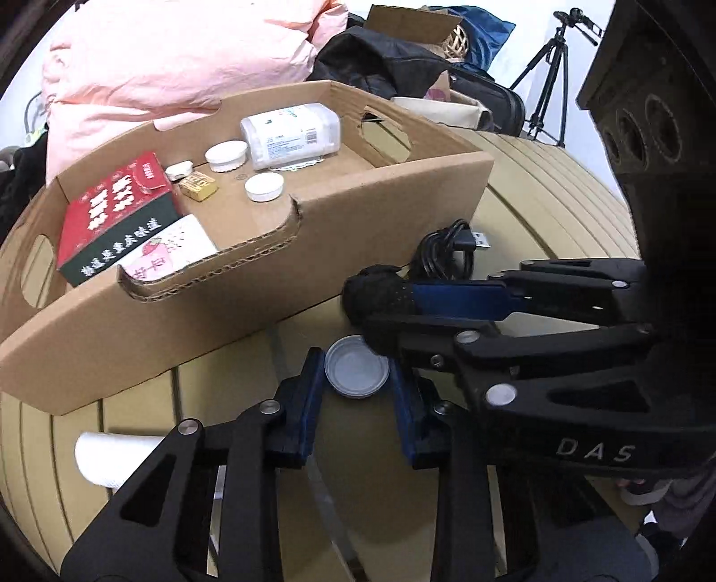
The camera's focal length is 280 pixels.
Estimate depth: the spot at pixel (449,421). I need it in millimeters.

68 millimeters

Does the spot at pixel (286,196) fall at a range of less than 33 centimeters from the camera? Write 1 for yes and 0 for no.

1

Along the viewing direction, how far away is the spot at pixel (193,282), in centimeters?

8.7 centimeters

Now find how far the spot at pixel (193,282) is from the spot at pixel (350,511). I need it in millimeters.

112 millimeters

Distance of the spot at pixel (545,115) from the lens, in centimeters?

83.9 centimeters

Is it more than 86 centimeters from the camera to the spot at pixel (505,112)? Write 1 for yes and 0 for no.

0

